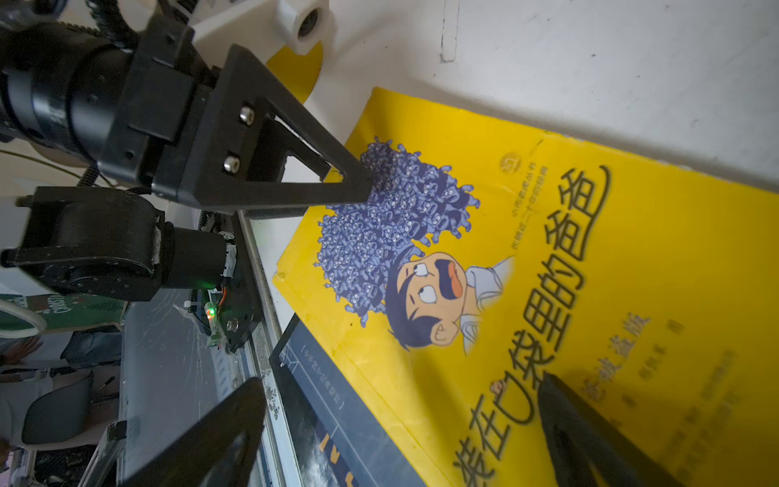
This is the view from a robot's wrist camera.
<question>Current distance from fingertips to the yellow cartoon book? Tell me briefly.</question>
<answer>About 0.072 meters straight-line.</answer>
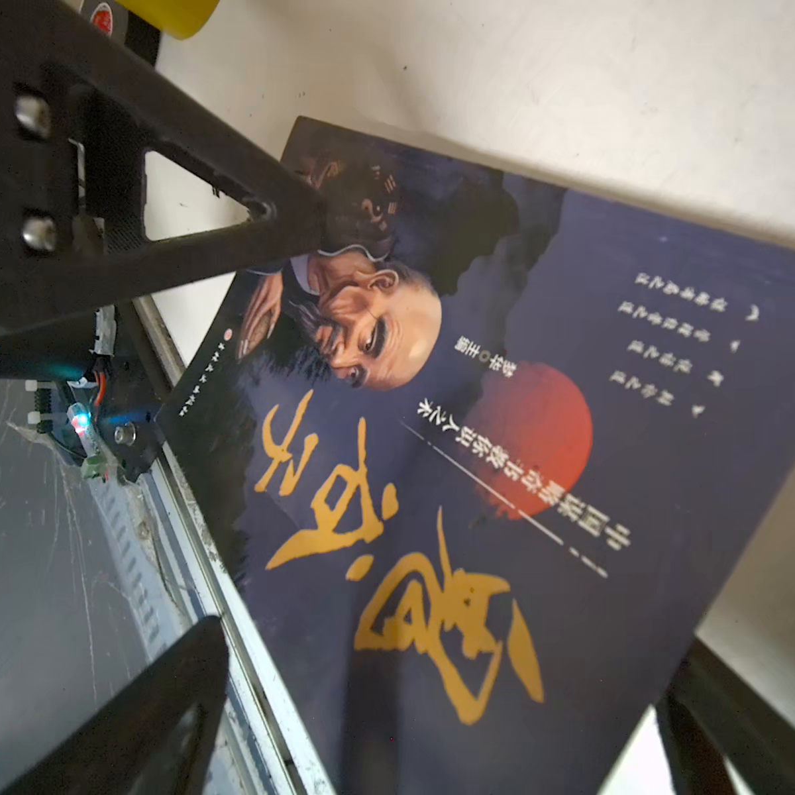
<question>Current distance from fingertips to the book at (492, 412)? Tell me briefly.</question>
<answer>About 0.053 meters straight-line.</answer>
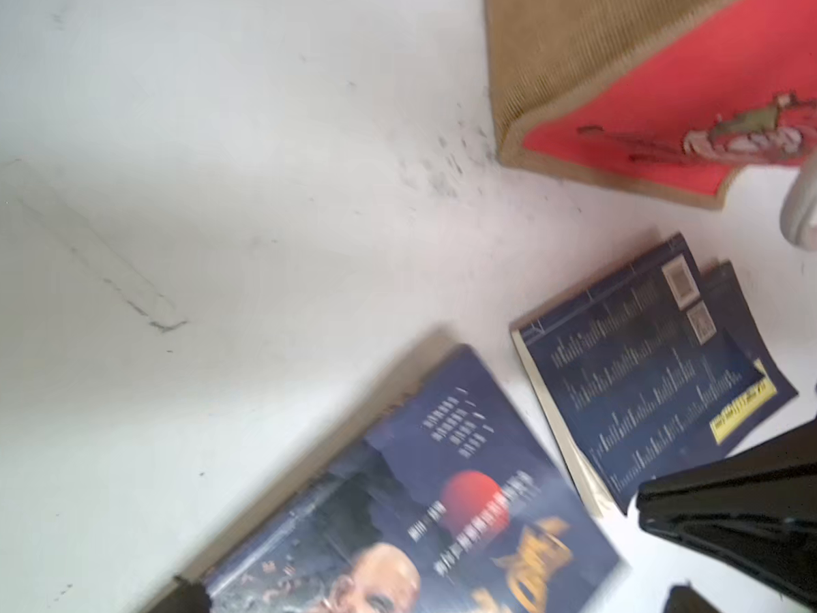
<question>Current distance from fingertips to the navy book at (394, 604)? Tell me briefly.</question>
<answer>About 0.163 meters straight-line.</answer>
